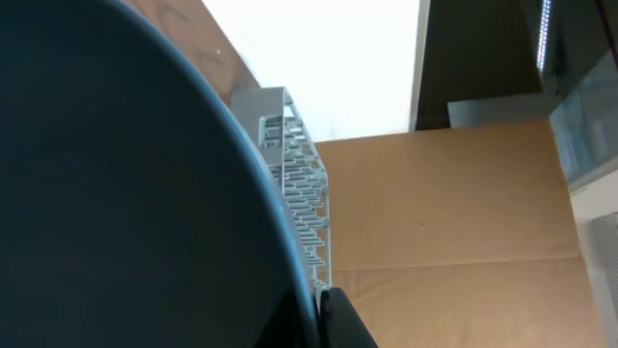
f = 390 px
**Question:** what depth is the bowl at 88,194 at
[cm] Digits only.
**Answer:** 12.6

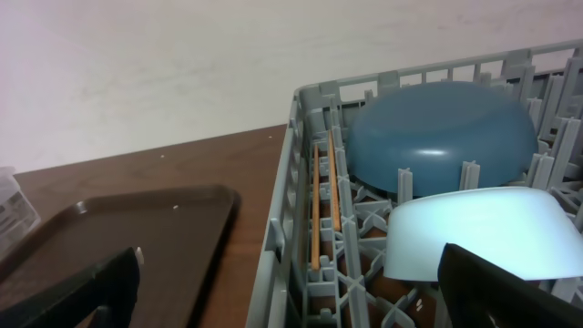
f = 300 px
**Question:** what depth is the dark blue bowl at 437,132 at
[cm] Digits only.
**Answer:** 27.8

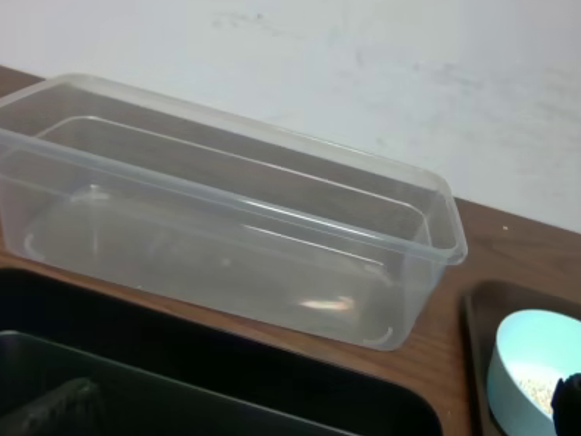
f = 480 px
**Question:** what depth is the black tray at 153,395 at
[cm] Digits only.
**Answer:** 27.7

